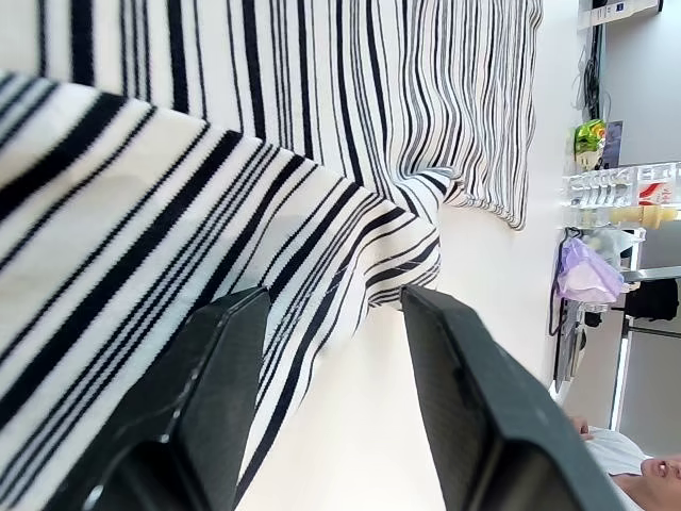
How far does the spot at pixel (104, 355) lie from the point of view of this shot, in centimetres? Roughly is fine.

Approximately 7 cm.

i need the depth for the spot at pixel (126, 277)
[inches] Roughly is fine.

I'd say 3 in.

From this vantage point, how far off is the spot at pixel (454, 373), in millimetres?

Roughly 62 mm.

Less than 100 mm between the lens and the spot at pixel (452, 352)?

Yes

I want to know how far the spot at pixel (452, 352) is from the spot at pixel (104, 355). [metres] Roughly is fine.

Somewhere around 0.07 m.

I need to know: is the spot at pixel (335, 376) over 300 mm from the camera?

No

